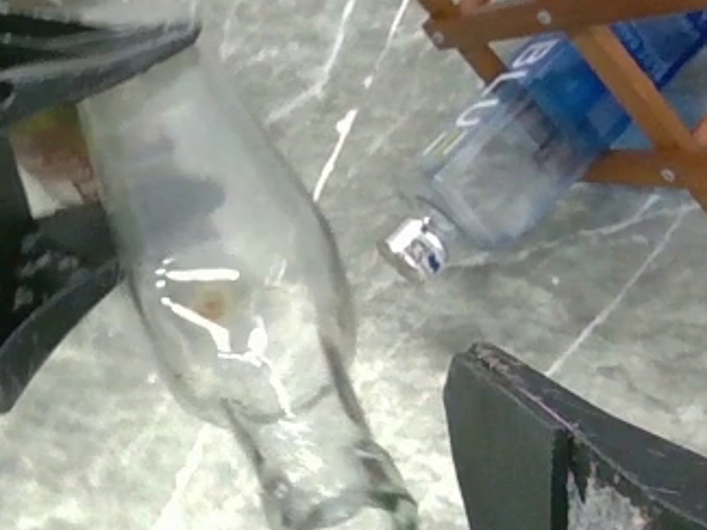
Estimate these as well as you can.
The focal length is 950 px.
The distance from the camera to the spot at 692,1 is 38.6 centimetres.
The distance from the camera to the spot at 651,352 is 54.7 centimetres.
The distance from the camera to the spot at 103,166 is 29.8 centimetres.
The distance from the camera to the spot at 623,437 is 10.5 centimetres.
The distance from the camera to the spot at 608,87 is 52.2 centimetres.
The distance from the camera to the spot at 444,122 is 63.7 centimetres.
